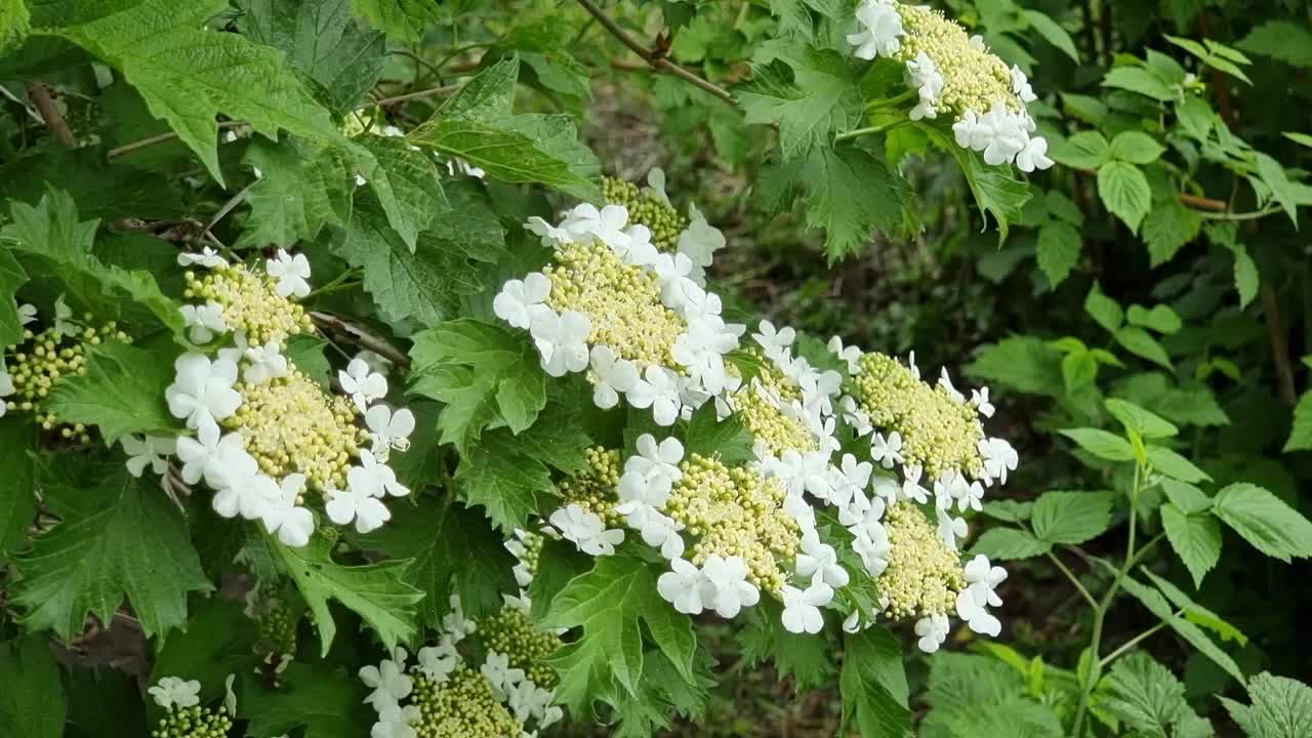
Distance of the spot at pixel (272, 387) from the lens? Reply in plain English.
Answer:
It's 0.718 metres away.
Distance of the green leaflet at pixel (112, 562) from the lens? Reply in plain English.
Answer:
That's 0.731 metres.
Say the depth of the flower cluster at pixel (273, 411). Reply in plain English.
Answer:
Approximately 0.710 metres.
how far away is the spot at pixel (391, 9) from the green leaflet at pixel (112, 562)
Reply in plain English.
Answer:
Best guess: 0.265 metres.
